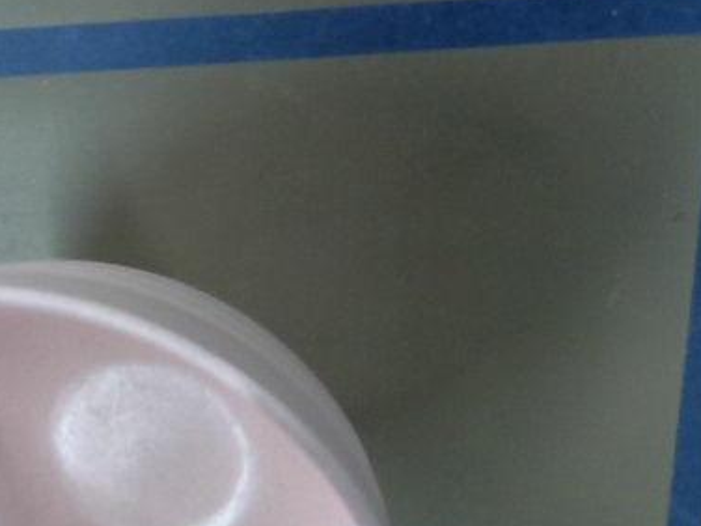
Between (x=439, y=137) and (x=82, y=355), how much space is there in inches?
3.47

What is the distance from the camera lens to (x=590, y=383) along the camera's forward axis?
0.693 ft

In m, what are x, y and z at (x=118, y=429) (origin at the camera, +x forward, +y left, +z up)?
(0.186, 0.050, -0.036)

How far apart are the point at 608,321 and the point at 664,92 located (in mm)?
54

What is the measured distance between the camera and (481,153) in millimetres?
190

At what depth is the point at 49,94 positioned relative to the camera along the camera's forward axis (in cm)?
18.6

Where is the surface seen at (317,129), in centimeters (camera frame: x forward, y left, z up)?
(18.8, 0.7, 2.9)

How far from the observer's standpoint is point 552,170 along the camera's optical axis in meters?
0.191

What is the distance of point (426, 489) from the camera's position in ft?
0.734

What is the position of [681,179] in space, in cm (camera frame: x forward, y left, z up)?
(19.2, -7.2, 1.8)

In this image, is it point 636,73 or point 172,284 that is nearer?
point 172,284

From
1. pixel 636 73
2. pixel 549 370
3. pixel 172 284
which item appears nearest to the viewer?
pixel 172 284

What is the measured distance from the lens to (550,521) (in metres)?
0.227

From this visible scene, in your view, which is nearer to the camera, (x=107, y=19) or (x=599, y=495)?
(x=107, y=19)

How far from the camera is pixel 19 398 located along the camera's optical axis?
0.177m

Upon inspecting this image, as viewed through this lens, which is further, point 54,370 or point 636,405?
point 636,405

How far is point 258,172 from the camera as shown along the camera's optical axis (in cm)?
19.2

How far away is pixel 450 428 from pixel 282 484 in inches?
2.07

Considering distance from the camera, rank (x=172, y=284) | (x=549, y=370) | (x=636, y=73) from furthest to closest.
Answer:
(x=549, y=370)
(x=636, y=73)
(x=172, y=284)

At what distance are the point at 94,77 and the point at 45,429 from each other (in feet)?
0.251

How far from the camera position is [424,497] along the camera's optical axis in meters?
0.225

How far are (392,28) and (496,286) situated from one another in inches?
2.49
